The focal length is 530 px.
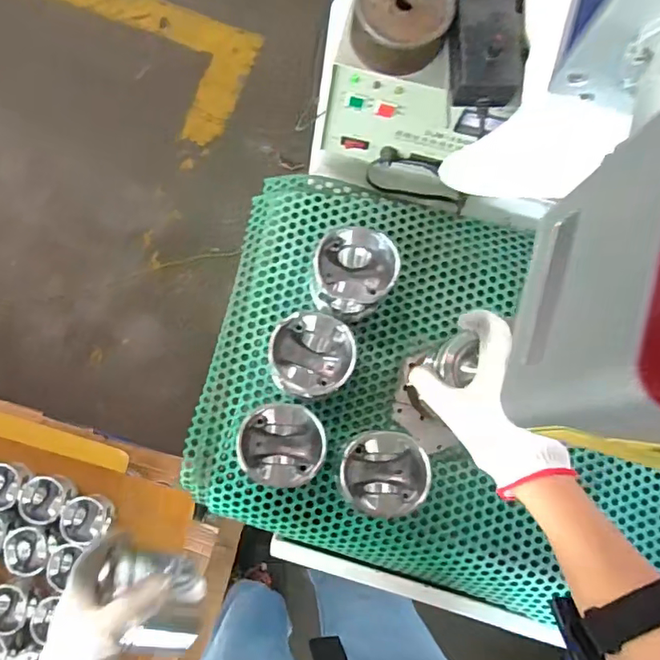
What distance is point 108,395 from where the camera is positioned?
1.260 m

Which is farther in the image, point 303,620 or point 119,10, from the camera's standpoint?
point 119,10

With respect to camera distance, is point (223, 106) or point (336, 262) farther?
point (223, 106)

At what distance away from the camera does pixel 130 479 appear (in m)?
0.949

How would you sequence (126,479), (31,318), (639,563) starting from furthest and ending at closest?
(31,318) > (126,479) > (639,563)

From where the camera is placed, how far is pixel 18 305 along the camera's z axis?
4.087 feet

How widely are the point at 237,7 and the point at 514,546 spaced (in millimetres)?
2334

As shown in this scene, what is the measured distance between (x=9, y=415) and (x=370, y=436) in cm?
87.2

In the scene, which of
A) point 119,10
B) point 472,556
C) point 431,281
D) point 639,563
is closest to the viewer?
point 639,563

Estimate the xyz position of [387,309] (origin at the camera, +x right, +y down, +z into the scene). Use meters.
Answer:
(0.058, -0.019, 0.576)

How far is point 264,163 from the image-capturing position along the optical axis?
1449mm

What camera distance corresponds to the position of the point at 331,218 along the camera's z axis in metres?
0.591

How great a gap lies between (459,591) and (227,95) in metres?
1.335

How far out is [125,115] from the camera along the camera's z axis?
55.36 inches

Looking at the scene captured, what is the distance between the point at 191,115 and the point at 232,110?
0.110 meters

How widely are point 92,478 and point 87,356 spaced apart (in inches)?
15.84

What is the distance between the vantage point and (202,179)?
1.391m

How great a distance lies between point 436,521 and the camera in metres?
0.528

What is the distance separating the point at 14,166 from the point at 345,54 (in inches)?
47.22

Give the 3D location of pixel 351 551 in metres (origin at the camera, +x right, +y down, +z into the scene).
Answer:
(0.021, 0.235, 0.541)

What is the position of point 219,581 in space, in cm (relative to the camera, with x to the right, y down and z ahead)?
(-22.7, 51.7, 101.5)

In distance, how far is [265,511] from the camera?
0.524m

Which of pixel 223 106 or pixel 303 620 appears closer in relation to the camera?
pixel 303 620
